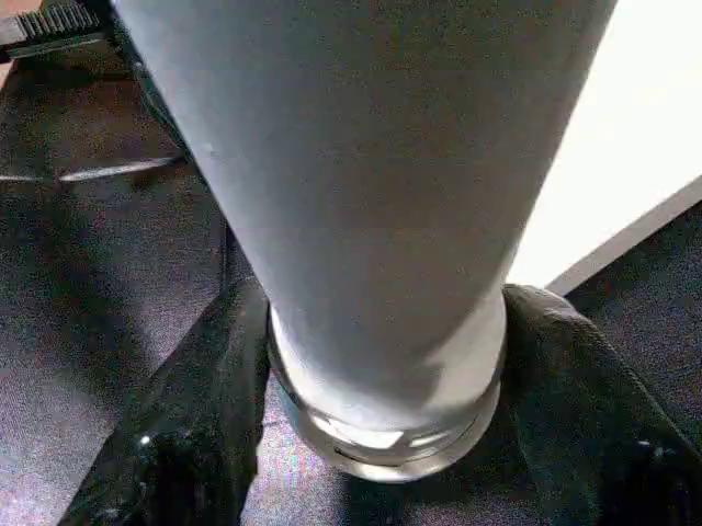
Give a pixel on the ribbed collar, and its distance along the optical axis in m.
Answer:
(384, 429), 0.088 m

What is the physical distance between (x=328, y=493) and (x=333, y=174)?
0.122m

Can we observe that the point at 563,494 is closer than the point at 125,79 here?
Yes

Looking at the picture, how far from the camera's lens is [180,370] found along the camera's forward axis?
6.9 cm

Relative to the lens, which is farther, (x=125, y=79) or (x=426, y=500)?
(x=125, y=79)

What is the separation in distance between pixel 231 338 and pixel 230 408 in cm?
1.3

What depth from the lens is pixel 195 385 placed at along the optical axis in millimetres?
66

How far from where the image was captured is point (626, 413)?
6.2 cm

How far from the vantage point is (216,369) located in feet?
0.225

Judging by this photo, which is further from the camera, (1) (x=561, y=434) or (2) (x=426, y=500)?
(2) (x=426, y=500)

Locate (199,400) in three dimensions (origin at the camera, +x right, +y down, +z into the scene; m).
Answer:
(-0.022, 0.020, 0.063)

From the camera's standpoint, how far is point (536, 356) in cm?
7.8

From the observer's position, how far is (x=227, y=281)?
7.17 inches

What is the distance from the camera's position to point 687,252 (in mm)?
170

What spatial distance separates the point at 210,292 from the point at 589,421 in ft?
0.487

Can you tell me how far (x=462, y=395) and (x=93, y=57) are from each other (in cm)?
31.8

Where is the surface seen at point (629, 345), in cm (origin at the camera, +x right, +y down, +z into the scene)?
(9.9, 2.9, 15.4)

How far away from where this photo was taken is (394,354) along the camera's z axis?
7.3 centimetres
